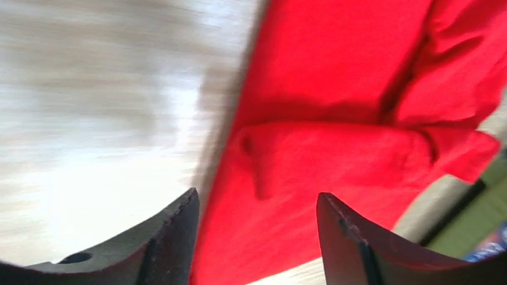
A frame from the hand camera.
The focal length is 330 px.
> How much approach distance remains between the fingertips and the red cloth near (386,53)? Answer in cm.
7.8cm
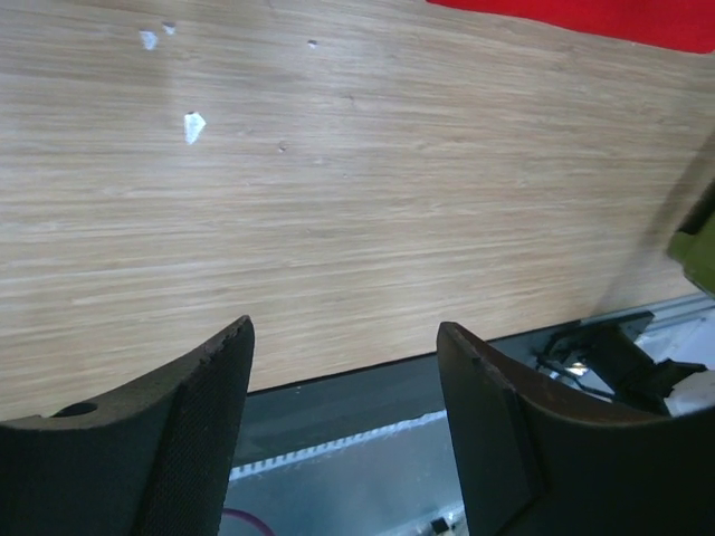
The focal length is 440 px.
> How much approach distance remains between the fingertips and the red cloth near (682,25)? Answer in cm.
22.0cm
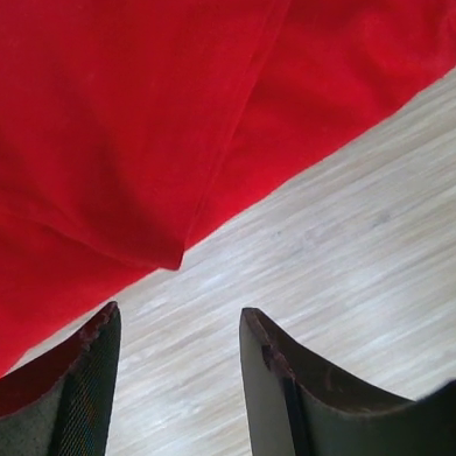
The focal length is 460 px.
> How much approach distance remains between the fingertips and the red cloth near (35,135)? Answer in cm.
4.4cm
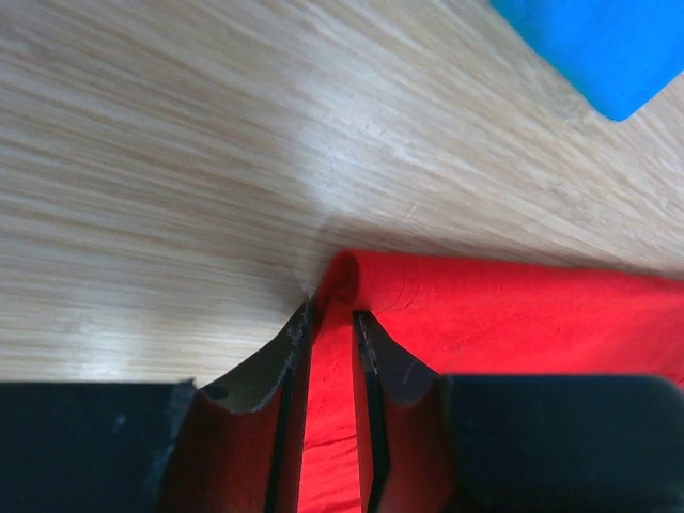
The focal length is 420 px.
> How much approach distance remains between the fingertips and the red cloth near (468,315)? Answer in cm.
1.6cm
